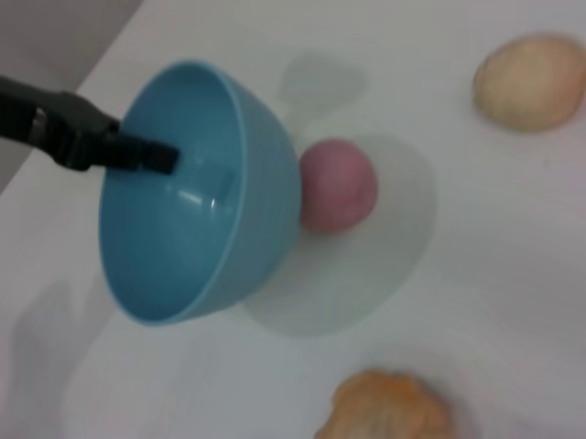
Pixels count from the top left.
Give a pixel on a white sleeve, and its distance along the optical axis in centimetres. I can't spot any white sleeve.
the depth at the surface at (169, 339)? 41.2 centimetres
